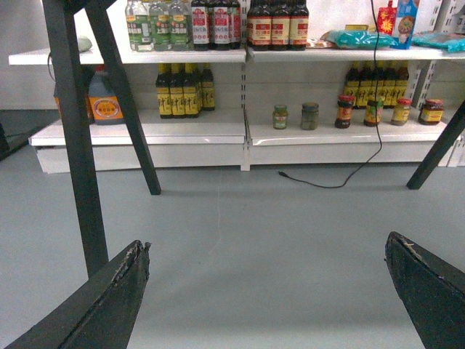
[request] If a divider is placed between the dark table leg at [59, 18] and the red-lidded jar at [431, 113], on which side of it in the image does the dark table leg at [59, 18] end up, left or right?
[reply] left
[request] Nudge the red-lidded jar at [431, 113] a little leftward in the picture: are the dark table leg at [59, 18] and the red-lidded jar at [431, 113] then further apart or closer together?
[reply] closer together
